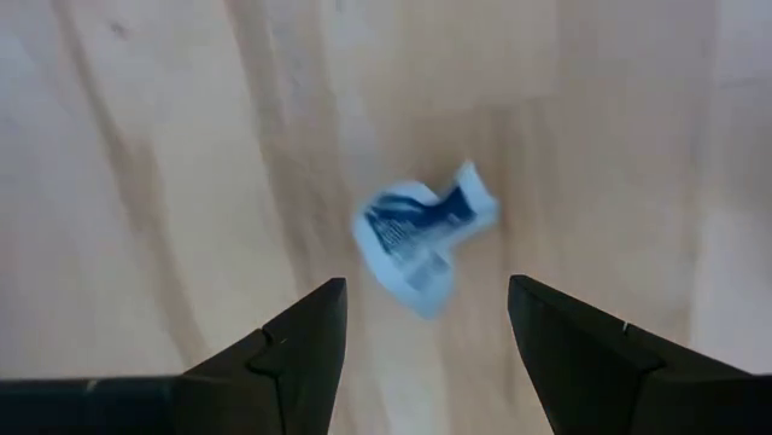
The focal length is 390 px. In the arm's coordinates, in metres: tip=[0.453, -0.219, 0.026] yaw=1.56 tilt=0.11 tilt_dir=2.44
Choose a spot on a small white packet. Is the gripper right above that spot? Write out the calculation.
Small white packet: pixel (411, 225)
Where the gripper would land: (417, 267)
Gap right in the picture ≈ -0.002 m
Gap up in the picture ≈ 0.014 m
Picture right, in the arm's axes = (cos(yaw), sin(yaw)) = (cos(1.56), sin(1.56)) = (0.011, 1.000)
Picture up, in the arm's axes = (-sin(yaw), cos(yaw)) = (-1.000, 0.011)
Move = gap right × picture right + gap up × picture up = -0.002 × (0.011, 1.000) + 0.014 × (-1.000, 0.011) = (-0.014, -0.002) m
New position = tip + move = (0.453, -0.219) + (-0.014, -0.002) = (0.439, -0.221) m
Length of the move = √((-0.014)² + (-0.002)²) = 0.014 m
Lined up (within 0.02 m)? 0.014 < 0.02, so yes
